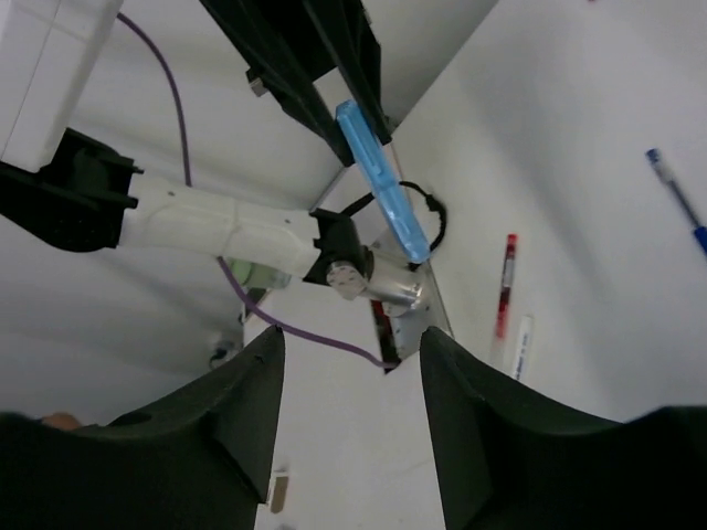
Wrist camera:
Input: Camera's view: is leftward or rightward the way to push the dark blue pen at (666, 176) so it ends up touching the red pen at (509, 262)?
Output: Leftward
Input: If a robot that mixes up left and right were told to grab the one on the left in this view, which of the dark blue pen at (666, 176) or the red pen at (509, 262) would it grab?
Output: The dark blue pen
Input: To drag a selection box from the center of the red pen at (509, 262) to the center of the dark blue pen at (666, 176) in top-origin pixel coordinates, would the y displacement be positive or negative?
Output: Negative
